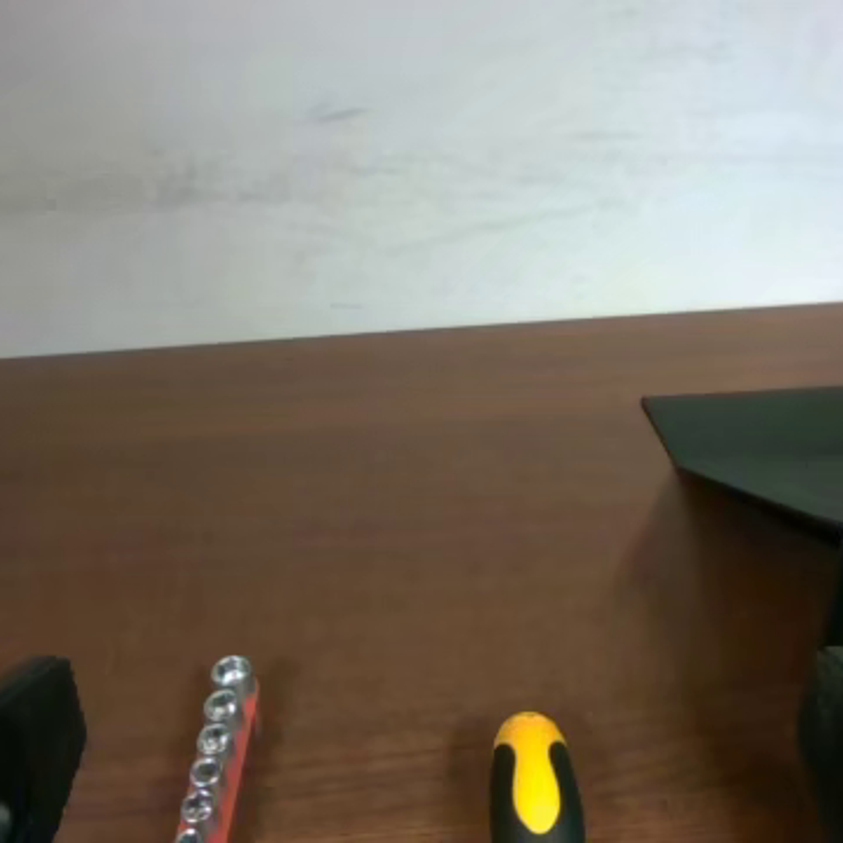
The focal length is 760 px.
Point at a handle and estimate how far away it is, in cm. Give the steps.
Pixel: (532, 785)
Edges: (492, 777), (574, 777)
Size in the image = 574 − 492 = 82 px
Real size ≈ 2.6 cm
Distance = focal length × real size / size in the image = 760 × 2.6 / 82 = 24.1 cm
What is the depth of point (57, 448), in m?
0.474
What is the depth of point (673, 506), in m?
0.403
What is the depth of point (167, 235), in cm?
55.8
